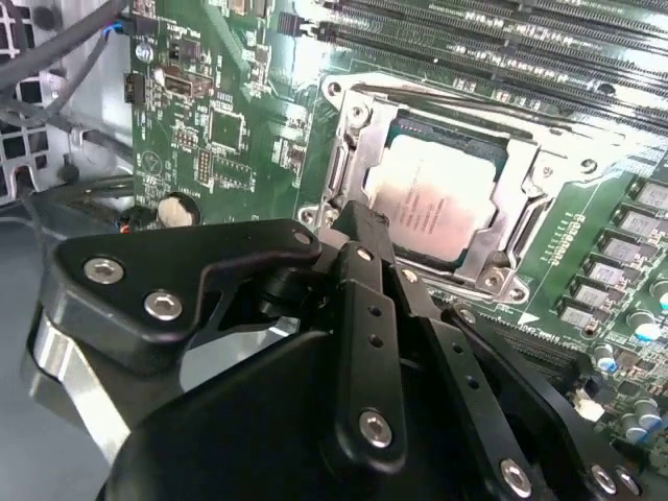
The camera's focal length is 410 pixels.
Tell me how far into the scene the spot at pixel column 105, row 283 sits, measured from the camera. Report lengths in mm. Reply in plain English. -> From the lens, the spot at pixel column 105, row 283 is about 68 millimetres away.
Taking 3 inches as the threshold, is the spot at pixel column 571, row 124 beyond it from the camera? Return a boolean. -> True
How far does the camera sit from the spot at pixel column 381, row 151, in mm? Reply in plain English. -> The range from the camera to the spot at pixel column 381, row 151 is 157 millimetres.
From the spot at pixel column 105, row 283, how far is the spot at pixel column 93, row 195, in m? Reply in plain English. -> Taking depth into account, the spot at pixel column 105, row 283 and the spot at pixel column 93, row 195 are 0.206 metres apart.
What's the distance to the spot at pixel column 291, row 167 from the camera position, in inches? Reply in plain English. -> The estimated depth of the spot at pixel column 291, row 167 from the camera is 7.1 inches.
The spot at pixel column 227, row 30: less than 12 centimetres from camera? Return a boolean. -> False
